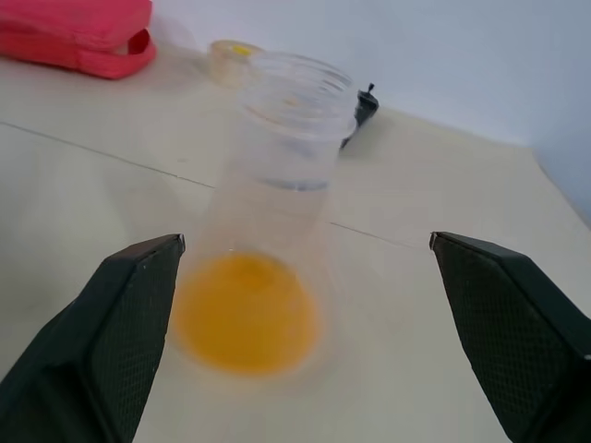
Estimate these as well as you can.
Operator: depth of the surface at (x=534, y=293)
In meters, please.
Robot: 0.06
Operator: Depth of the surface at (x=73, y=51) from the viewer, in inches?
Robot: 19
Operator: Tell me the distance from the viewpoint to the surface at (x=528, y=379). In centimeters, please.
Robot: 6
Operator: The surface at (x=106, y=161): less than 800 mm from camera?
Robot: Yep
